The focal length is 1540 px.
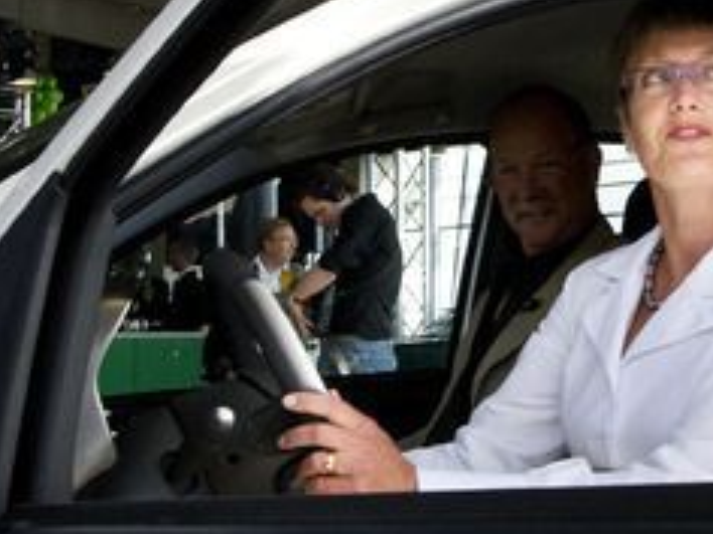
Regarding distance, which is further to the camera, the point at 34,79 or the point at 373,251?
the point at 34,79

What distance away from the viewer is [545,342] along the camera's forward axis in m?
1.87

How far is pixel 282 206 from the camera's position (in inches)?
99.7

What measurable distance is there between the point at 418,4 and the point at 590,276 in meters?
0.42

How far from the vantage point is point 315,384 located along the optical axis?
160cm

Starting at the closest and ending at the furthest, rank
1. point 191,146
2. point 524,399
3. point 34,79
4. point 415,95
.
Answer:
1. point 191,146
2. point 524,399
3. point 415,95
4. point 34,79

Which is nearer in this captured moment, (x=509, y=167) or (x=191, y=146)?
(x=191, y=146)

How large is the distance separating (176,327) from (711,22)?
116cm

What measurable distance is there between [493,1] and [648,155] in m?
0.25

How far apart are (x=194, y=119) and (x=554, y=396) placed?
591 mm

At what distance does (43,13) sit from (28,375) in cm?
1744

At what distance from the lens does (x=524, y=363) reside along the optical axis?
1.88 meters

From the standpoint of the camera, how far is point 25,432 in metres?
1.20

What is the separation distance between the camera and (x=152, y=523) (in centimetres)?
105

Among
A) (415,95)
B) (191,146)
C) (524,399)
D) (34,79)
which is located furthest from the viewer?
(34,79)

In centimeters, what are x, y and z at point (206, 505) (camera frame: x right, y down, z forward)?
(-10, 16, 103)

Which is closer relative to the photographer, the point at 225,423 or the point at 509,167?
the point at 225,423

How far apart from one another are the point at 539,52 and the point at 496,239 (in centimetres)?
41

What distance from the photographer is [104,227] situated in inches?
48.9

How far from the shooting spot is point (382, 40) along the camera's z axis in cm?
162

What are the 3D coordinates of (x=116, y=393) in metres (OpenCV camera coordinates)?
(-0.34, 0.18, 2.31)

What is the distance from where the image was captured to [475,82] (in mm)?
2440

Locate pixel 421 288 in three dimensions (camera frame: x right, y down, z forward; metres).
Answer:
(0.12, 0.04, 2.73)
